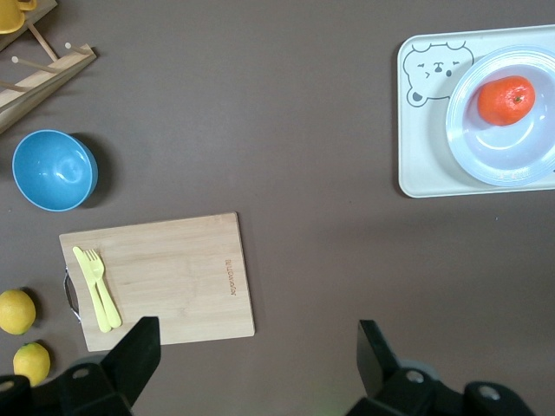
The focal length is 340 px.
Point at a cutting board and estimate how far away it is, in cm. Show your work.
Position in the image: (176, 270)
Edges: (76, 294), (246, 273)
Span in pixels = √((246 − 76)² + (294 − 273)²) = 171 px
True span ≈ 32.6 cm
Distance from the camera = focal length × true span ÷ span in pixels = 340 × 32.6 ÷ 171 = 64.8 cm
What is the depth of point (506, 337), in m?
0.633
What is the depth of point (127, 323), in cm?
63.9
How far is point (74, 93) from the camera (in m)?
0.578
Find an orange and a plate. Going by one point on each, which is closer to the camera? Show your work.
Orange: at (506, 99), depth ≈ 51.6 cm
Plate: at (513, 155), depth ≈ 57.5 cm
Depths: 51.6 < 57.5
Answer: orange
